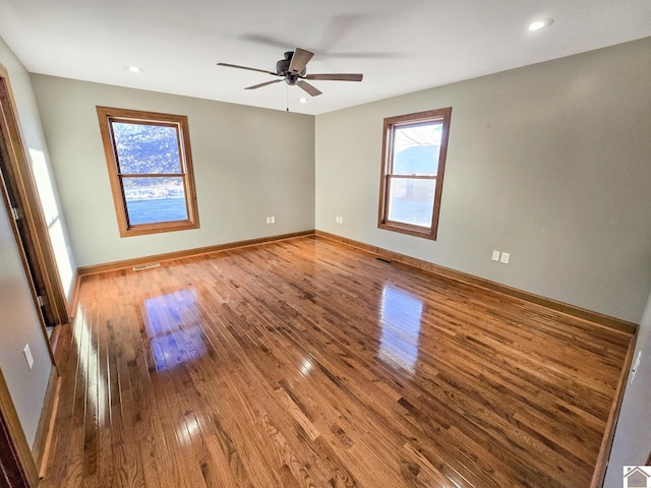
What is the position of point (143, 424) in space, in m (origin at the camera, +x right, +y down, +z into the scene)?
(-1.02, 1.01, 1.52)

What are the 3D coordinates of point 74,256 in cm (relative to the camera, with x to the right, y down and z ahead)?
(-320, 16, 345)

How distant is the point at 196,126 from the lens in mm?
4078

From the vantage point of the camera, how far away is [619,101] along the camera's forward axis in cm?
225

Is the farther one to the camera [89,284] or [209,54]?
[89,284]

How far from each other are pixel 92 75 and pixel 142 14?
188 centimetres

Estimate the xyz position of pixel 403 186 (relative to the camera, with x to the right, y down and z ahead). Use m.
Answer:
(1.19, -0.88, 4.13)

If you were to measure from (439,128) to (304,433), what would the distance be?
3.66 metres

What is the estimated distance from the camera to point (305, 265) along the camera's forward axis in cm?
405

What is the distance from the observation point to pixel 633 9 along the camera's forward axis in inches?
68.0

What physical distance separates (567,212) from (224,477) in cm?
341

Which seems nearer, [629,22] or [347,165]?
[629,22]

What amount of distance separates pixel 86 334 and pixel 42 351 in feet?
2.45

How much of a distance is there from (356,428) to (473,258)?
2.64 m

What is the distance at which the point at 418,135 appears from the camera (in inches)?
151

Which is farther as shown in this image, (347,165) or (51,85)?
(347,165)

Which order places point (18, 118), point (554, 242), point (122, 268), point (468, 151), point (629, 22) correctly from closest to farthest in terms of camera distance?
point (629, 22) → point (18, 118) → point (554, 242) → point (468, 151) → point (122, 268)

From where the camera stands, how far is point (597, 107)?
2348 mm

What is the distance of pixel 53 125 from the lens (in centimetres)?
314

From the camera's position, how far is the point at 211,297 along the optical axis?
303 cm

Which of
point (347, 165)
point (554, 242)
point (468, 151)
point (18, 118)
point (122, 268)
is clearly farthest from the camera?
point (347, 165)

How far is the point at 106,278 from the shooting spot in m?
3.54

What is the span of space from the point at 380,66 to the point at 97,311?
380cm
